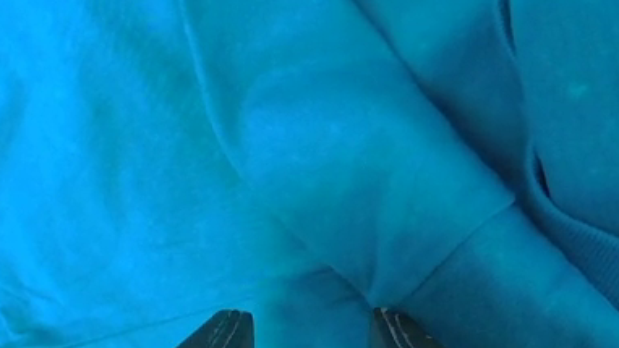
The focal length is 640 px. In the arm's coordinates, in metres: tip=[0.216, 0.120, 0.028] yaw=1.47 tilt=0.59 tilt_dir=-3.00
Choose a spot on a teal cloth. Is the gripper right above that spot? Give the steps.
Teal cloth: pixel (123, 94)
Spot straight below the gripper: (307, 300)
Offset right in the picture ≈ -0.041 m
Offset up in the picture ≈ 0.050 m
Picture right, in the arm's axes = (cos(yaw), sin(yaw)) = (cos(1.47), sin(1.47)) = (0.101, 0.995)
Picture up, in the arm's axes = (-sin(yaw), cos(yaw)) = (-0.995, 0.101)
Move = offset right × picture right + offset up × picture up = -0.041 × (0.101, 0.995) + 0.050 × (-0.995, 0.101) = (-0.054, -0.036) m
Target = tip + move = (0.216, 0.120) + (-0.054, -0.036) = (0.162, 0.084) m
Length of the move = √((-0.054)² + (-0.036)²) = 0.065 m
Lined up (within 0.02 m)? 0.065 ≥ 0.02, so no
